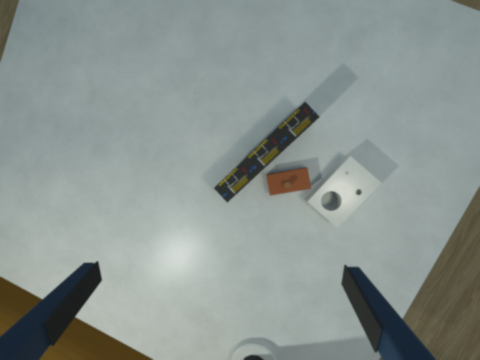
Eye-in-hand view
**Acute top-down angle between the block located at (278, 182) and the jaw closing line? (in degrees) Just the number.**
11

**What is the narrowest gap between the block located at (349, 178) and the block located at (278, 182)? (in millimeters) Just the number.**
7

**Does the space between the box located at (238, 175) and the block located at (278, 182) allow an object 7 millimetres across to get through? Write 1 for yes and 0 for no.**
1

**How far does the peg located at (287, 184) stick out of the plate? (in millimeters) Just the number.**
16

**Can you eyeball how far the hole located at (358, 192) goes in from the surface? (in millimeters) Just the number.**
14

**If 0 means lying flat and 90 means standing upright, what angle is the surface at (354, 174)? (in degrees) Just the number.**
0

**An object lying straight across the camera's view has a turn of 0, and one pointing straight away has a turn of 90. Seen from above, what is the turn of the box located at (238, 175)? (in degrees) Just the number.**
43

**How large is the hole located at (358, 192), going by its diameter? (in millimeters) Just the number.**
10

